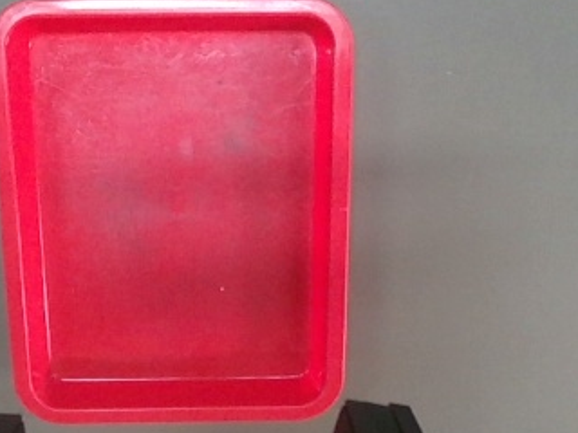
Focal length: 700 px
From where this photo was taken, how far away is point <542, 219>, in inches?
23 in
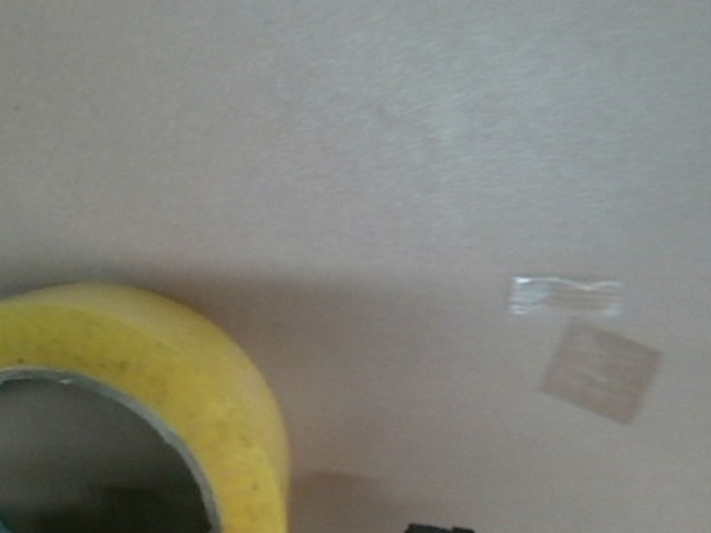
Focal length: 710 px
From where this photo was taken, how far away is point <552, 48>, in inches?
8 in
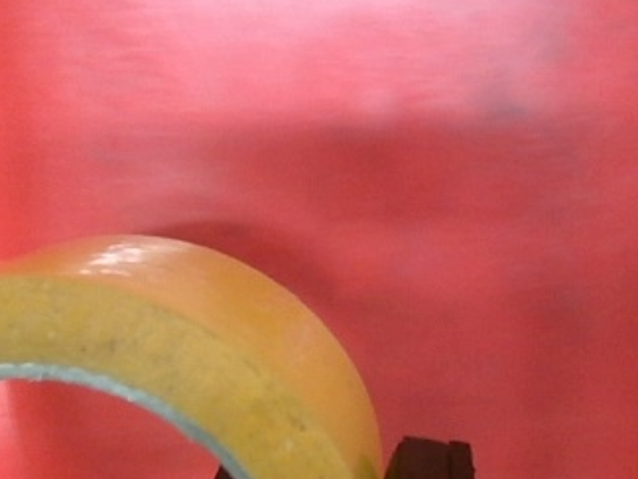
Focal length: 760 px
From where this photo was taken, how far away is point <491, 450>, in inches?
9 in
